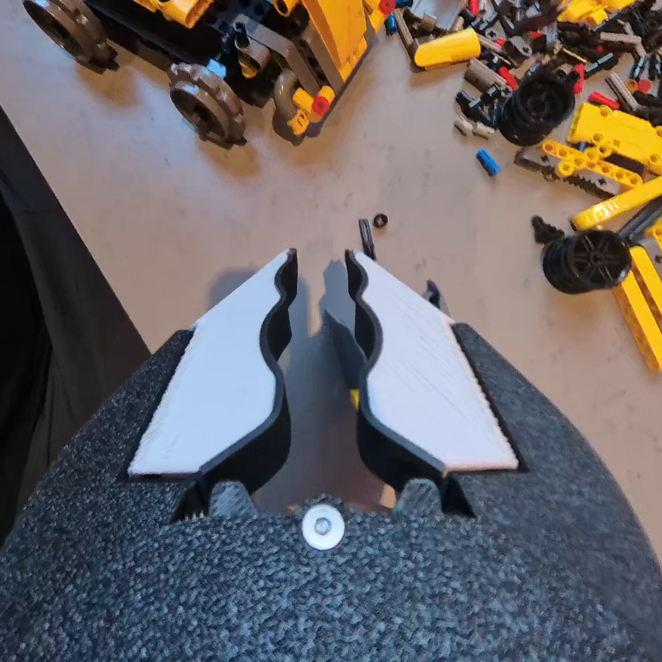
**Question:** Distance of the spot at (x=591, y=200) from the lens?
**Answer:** Around 0.194 m.

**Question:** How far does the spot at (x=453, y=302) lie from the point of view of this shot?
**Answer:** Depth: 0.187 m.

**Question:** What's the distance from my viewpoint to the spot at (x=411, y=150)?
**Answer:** 0.190 m from the camera.

